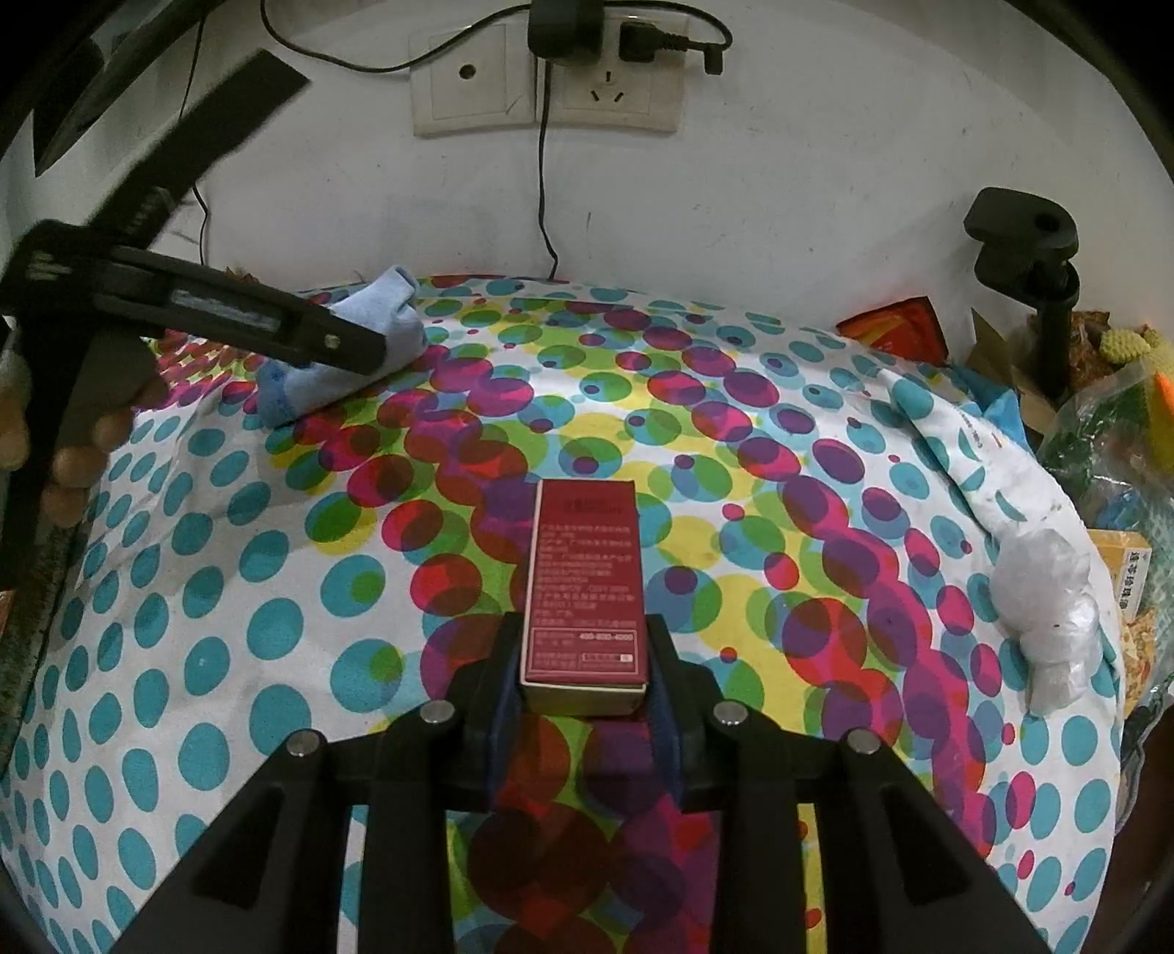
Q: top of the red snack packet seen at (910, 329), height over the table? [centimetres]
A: 5 centimeters.
